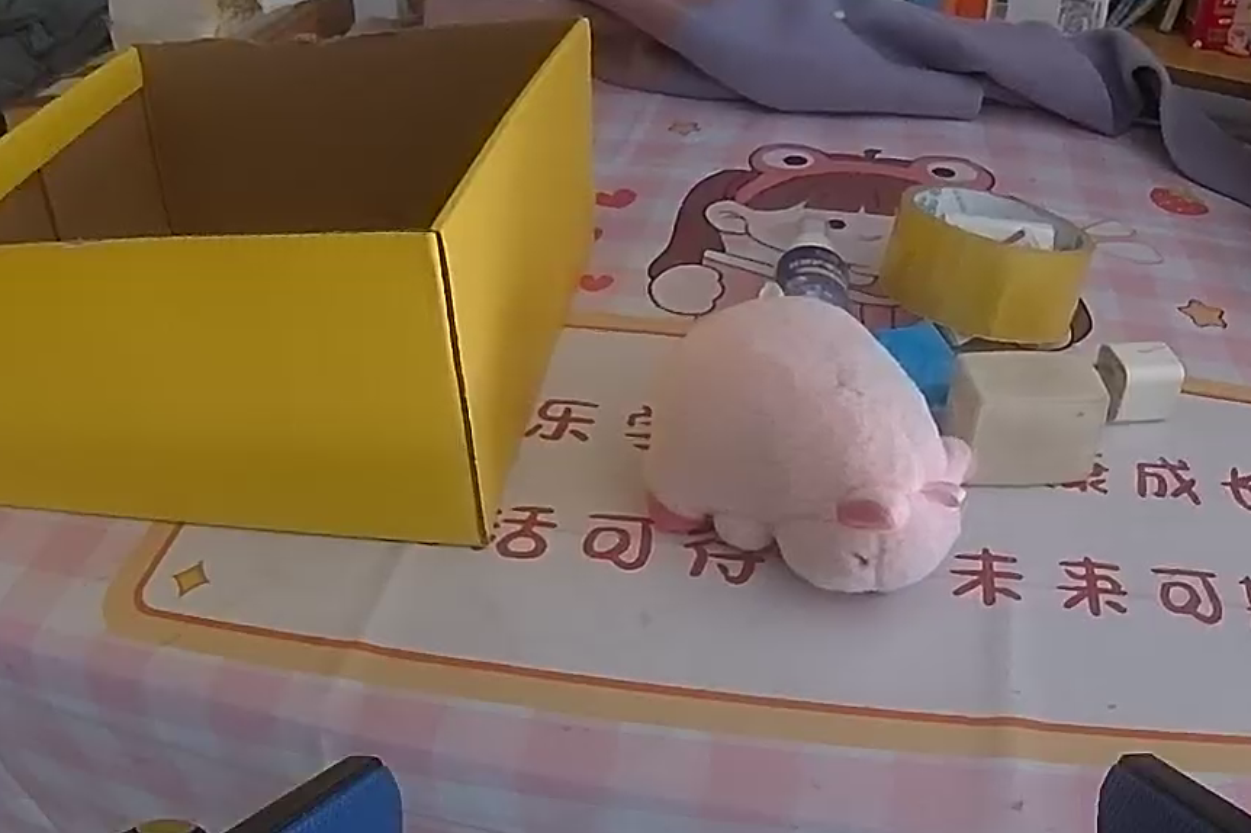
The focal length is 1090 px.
Suppose the frame gets spun around a half turn. Would the pink plush pig then be to the left or right of the white charger cube at (1035, 415)? Answer: Right
In a right-to-left scan of the image, is the yellow cardboard box at (244, 285) met after or before the midpoint? Answer: After
Which way should the wrist shift in the image, left or right, to go from hovering above the pink plush pig to hovering above the white charger cube at (1035, 415)? Answer: Right
Drag the yellow cardboard box at (244, 285) horizontally toward the nearest side edge of the frame. Which of its sides is at the front, right or left? Answer: Left
